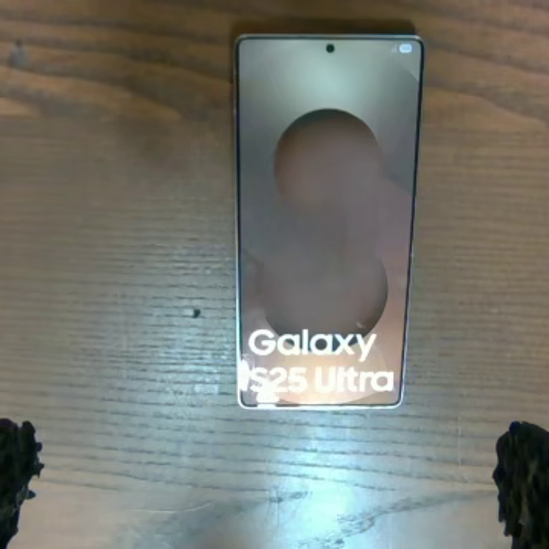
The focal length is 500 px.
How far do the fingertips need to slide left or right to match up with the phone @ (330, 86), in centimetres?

It's 2.5 cm to the right.

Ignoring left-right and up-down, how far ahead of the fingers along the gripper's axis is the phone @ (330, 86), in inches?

Roughly 5.6 in.

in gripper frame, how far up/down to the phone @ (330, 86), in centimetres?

Move 5.3 cm up.

